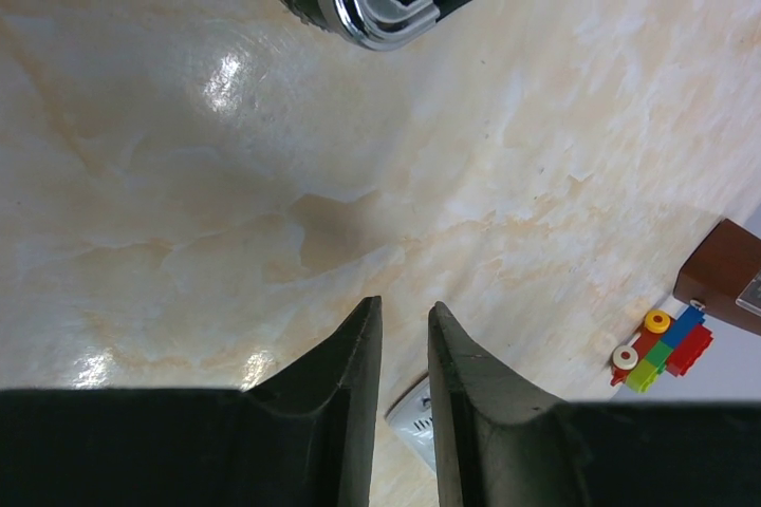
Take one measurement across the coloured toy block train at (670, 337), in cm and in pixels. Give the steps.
Physical size ~ 13.4 cm
Endpoints: (627, 386), (698, 308)
Size in the image = sqrt((698 - 627)**2 + (386 - 308)**2) = 105 px
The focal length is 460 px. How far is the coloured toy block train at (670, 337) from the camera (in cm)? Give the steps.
Depth = focal length * physical size / size in the image = 460 * 13.4 / 105 = 58.7 cm
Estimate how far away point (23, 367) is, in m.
0.101
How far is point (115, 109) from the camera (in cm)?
8.6
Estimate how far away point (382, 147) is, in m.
0.136
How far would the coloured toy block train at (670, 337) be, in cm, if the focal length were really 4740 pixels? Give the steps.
Depth = focal length * physical size / size in the image = 4740 * 13.4 / 105 = 604.9 cm
